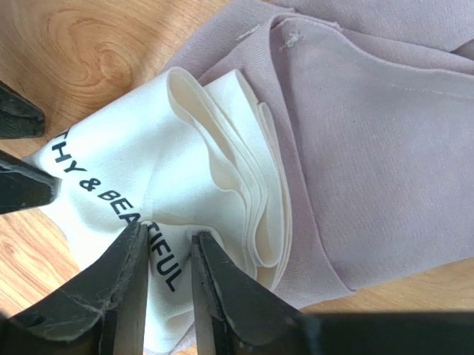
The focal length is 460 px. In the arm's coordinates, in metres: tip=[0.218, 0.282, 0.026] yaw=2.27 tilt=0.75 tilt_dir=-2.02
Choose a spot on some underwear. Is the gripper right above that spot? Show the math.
Underwear: pixel (419, 147)
Going straight down, the gripper lands at: (173, 240)
Error right in the picture ≈ 0.070 m
Error up in the picture ≈ 0.032 m
Picture right, in the arm's axes = (cos(yaw), sin(yaw)) = (cos(2.27), sin(2.27)) = (-0.644, 0.765)
Picture up, in the arm's axes = (-sin(yaw), cos(yaw)) = (-0.765, -0.644)
Move = error right * picture right + error up * picture up = 0.070 * (-0.644, 0.765) + 0.032 * (-0.765, -0.644) = (-0.070, 0.033) m
New position = tip + move = (0.218, 0.282) + (-0.070, 0.033) = (0.148, 0.315) m
Length of the move = sqrt((-0.070)^2 + 0.033^2) = 0.077 m
Lined up (within 0.02 m)? 0.077 >= 0.02, so no
